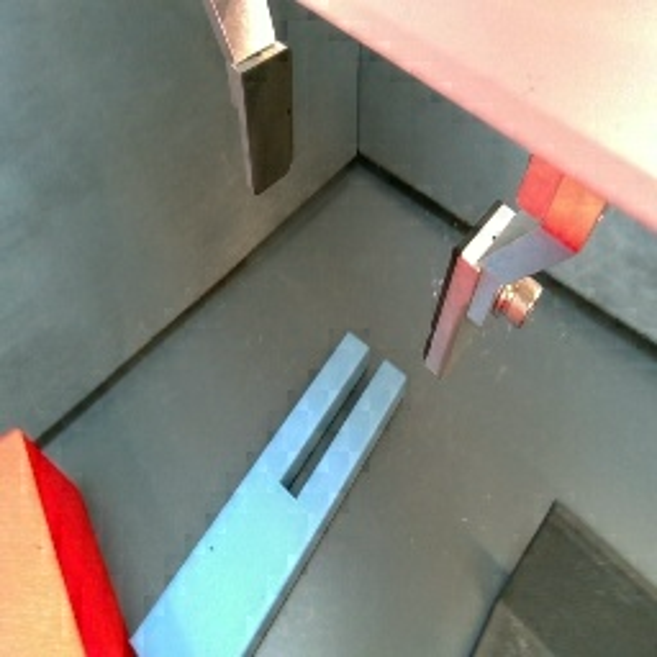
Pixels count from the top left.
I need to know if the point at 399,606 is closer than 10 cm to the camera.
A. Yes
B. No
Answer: B. No
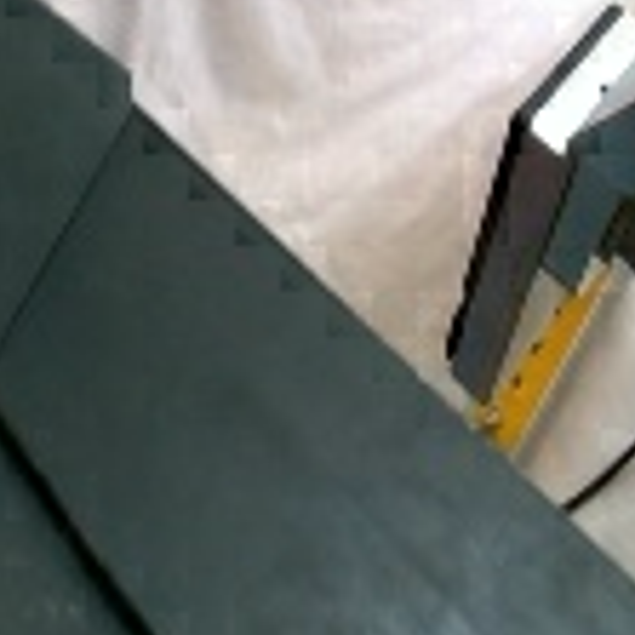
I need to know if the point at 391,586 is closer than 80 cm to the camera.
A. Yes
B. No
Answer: A. Yes
